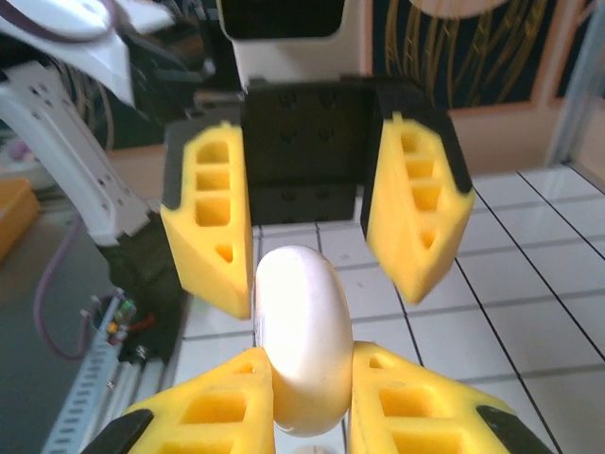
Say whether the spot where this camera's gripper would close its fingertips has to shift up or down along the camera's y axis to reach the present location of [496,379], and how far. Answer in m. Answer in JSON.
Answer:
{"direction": "down", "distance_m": 0.131}

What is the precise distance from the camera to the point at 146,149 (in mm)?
737

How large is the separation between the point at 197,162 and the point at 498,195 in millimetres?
673

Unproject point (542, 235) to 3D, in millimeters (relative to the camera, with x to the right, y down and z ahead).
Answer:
(375, 8, 578)

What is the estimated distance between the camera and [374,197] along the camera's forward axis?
146 millimetres

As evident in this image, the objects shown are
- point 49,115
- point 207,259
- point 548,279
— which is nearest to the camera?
point 207,259

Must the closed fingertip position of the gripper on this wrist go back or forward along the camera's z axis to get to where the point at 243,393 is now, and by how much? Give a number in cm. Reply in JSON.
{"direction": "back", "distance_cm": 2.4}

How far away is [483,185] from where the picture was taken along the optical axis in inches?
27.53

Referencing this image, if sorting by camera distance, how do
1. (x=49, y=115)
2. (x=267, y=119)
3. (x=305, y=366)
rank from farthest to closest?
(x=49, y=115) → (x=267, y=119) → (x=305, y=366)

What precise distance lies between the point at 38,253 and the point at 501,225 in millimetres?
821

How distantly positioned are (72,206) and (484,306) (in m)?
0.818

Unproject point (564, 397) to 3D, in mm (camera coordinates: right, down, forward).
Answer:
(275, 175, 388)

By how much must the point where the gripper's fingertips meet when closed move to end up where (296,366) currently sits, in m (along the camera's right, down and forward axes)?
(-0.003, -0.006, -0.015)

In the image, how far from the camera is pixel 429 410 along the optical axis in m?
0.069

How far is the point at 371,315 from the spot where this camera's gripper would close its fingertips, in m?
0.421

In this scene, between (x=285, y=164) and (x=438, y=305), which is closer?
(x=285, y=164)

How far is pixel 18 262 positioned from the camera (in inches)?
26.38

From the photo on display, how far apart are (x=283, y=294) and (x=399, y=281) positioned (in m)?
0.052

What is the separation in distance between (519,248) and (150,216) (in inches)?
20.90

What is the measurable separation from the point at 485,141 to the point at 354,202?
2.294ft

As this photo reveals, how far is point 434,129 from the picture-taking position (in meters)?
0.132

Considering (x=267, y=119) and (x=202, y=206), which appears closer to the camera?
(x=202, y=206)

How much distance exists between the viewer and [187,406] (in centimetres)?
6.7

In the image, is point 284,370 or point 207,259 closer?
point 284,370

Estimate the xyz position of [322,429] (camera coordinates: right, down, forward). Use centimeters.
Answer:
(0.5, 4.6, 8.5)

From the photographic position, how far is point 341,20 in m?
0.127

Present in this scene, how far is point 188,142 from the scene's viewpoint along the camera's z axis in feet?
0.414
